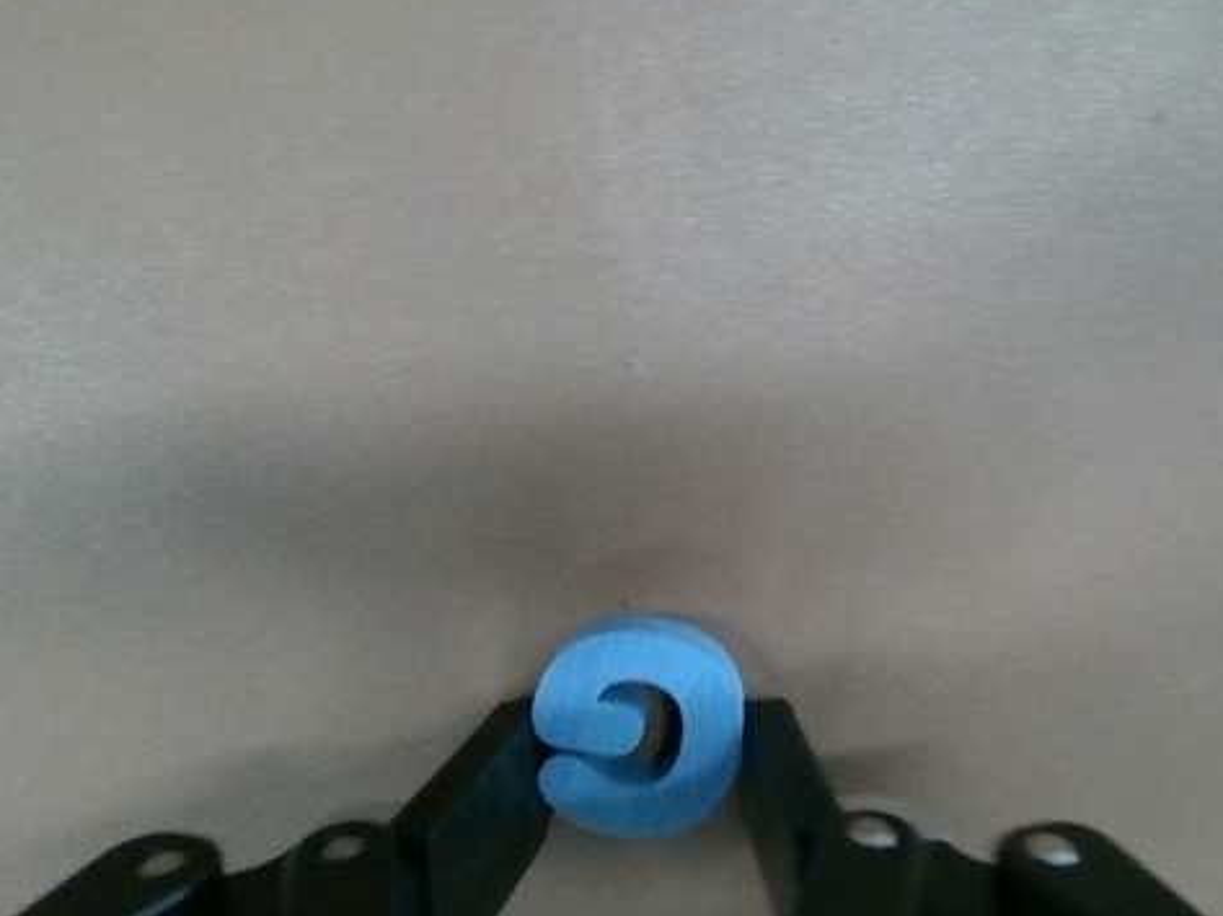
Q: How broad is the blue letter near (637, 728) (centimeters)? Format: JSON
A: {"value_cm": 3.1}
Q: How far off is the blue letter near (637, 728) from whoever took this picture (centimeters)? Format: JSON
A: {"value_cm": 14.4}
